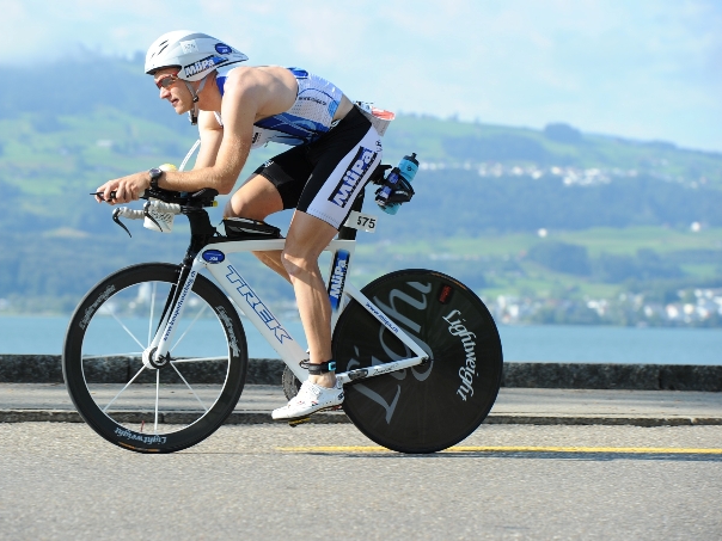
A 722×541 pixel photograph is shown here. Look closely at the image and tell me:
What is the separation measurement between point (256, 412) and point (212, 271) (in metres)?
3.07

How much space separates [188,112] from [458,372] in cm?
181

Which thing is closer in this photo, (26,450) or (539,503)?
(539,503)

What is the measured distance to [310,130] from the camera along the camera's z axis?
1226cm

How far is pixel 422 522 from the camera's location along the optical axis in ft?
29.7

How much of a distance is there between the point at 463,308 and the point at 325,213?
1083 millimetres

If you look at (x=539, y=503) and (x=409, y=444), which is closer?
(x=539, y=503)

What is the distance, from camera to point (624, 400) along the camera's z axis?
2109 cm

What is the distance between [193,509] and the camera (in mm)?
9309

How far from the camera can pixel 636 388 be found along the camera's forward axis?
79.7ft

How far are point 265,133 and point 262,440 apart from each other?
76.9 inches

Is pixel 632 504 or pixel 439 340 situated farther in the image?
pixel 439 340

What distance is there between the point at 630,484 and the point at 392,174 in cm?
217

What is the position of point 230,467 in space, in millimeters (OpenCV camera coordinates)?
(-565, 852, 11302)

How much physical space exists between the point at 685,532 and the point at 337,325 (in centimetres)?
384

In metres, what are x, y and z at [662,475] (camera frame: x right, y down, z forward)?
(1.32, 0.90, 11.46)

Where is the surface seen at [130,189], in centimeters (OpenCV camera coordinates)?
(-100, -35, 1140)

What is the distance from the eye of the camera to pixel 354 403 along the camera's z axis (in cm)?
1249

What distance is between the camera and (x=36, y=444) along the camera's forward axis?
496 inches

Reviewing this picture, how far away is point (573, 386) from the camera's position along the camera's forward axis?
24.3 metres

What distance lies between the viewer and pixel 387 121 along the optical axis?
12.7 m
